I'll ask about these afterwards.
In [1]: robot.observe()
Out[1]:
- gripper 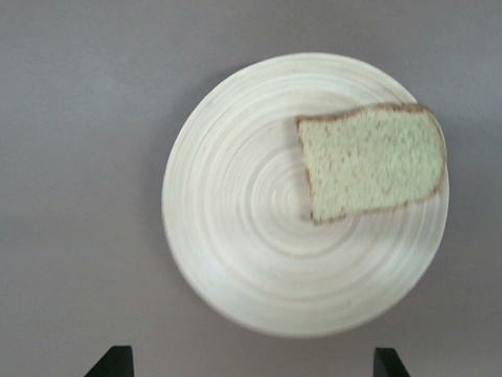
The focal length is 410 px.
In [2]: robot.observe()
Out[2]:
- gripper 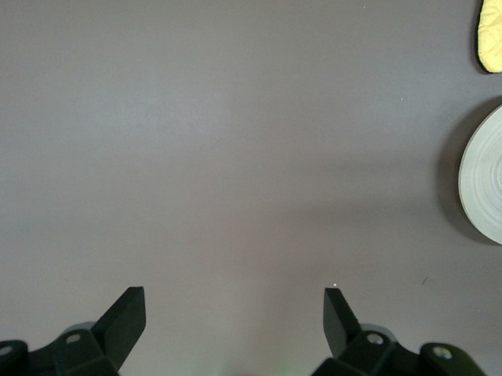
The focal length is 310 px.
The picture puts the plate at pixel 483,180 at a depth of 57 cm.
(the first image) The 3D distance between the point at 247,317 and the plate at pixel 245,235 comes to 10 cm.
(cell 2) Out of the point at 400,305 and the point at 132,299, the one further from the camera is the point at 400,305.
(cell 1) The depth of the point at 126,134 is 45 cm.
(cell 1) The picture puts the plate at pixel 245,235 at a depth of 46 cm.
